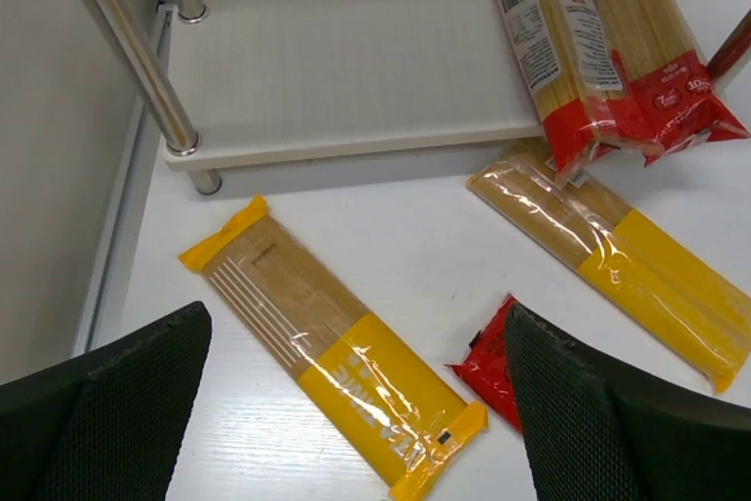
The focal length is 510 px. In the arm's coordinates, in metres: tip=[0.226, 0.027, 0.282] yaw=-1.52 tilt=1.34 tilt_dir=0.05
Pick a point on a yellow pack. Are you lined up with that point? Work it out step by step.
Yellow pack: pixel (387, 402)
Spot straight below the gripper: (367, 427)
Offset right in the picture ≈ 0.015 m
Offset up in the picture ≈ 0.017 m
Picture right, in the arm's axes = (cos(yaw), sin(yaw)) = (cos(-1.52), sin(-1.52)) = (0.051, -0.999)
Picture up, in the arm's axes = (-sin(yaw), cos(yaw)) = (0.999, 0.051)
Move = offset right × picture right + offset up × picture up = 0.015 × (0.051, -0.999) + 0.017 × (0.999, 0.051) = (0.018, -0.014) m
New position = tip + move = (0.226, 0.027) + (0.018, -0.014) = (0.244, 0.013) m
Length of the move = √(0.018² + (-0.014)²) = 0.023 m
Lined up (within 0.02 m)? 0.023 ≥ 0.02, so no
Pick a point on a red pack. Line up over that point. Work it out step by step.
Red pack: pixel (484, 371)
Spot straight below the gripper: (367, 427)
Offset right in the picture ≈ 0.090 m
Offset up in the picture ≈ 0.042 m
Picture right, in the arm's axes = (cos(yaw), sin(yaw)) = (cos(-1.52), sin(-1.52)) = (0.051, -0.999)
Picture up, in the arm's axes = (-sin(yaw), cos(yaw)) = (0.999, 0.051)
Move = offset right × picture right + offset up × picture up = 0.090 × (0.051, -0.999) + 0.042 × (0.999, 0.051) = (0.047, -0.088) m
New position = tip + move = (0.226, 0.027) + (0.047, -0.088) = (0.273, -0.061) m
Length of the move = √(0.047² + (-0.088)²) = 0.100 m
Lined up already (within 0.02 m)? 0.100 ≥ 0.02, so no
